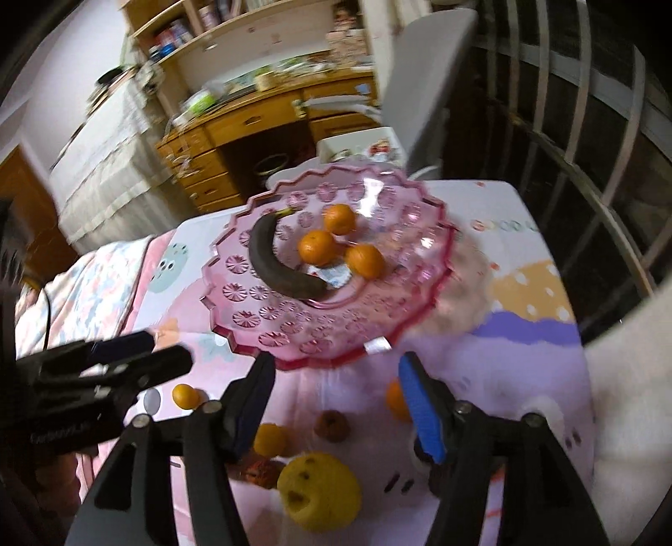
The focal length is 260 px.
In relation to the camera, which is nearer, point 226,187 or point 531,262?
point 531,262

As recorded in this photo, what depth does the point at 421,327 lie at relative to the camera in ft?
0.820

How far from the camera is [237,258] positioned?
0.981 feet

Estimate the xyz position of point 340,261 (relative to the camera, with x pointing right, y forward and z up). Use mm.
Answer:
(4, 312, 34)

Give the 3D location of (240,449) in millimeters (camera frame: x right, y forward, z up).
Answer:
(-30, 65, -50)

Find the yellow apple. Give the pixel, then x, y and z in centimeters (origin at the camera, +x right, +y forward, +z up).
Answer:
(318, 489), at (-1.3, 14.0, -14.0)

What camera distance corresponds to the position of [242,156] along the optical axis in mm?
1245

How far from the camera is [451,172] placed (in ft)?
2.214

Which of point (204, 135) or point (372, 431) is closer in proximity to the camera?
point (372, 431)

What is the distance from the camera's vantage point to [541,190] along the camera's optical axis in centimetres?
37.8

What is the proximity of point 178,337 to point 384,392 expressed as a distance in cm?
28.5

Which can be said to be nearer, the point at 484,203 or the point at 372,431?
the point at 372,431

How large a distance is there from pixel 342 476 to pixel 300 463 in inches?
1.32

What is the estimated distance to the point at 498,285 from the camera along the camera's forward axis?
253mm

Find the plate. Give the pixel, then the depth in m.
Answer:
(269, 294), 0.292 m

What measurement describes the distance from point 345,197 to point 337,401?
25.1 cm

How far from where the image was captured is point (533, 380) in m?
0.189

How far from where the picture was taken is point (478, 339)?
0.747ft

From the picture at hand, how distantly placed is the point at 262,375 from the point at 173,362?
0.204 ft
